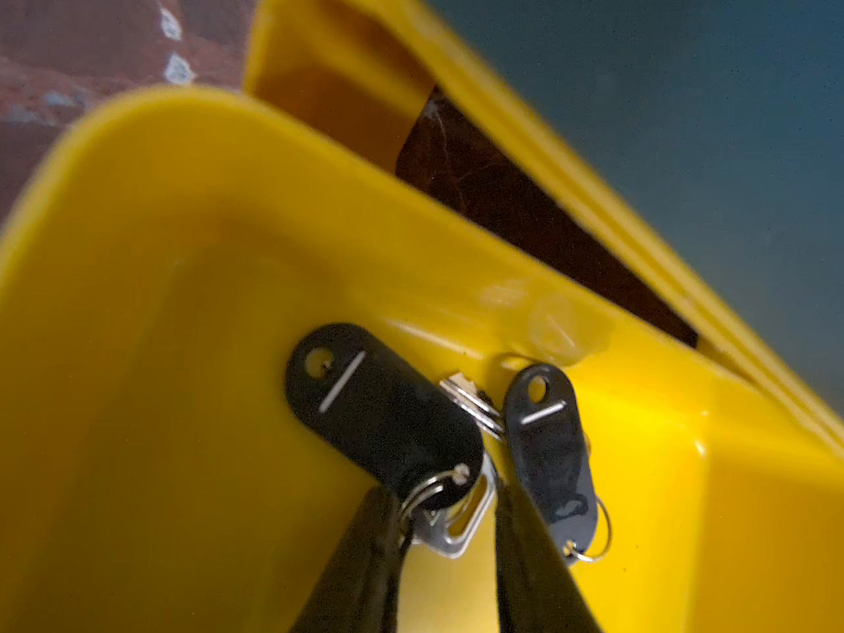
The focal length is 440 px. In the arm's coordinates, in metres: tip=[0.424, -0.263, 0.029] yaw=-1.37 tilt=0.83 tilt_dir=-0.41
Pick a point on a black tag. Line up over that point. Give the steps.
Black tag: at (358, 396)
Going straight down, the gripper lands at: (424, 496)
Offset right in the image ≈ -0.017 m
Offset up in the image ≈ 0.022 m
Image right, in the arm's axes = (cos(yaw), sin(yaw)) = (cos(-1.37), sin(-1.37)) = (0.199, -0.980)
Image up, in the arm's axes = (-sin(yaw), cos(yaw)) = (0.980, 0.199)
Move = offset right · image right + offset up · image up = -0.017 · (0.199, -0.980) + 0.022 · (0.980, 0.199) = (0.018, 0.021) m
New position = tip + move = (0.424, -0.263) + (0.018, 0.021) = (0.442, -0.242) m
Length of the move = √(0.018² + 0.021²) = 0.028 m
Lined up before the move (within 0.02 m)? 0.028 ≥ 0.02, so no
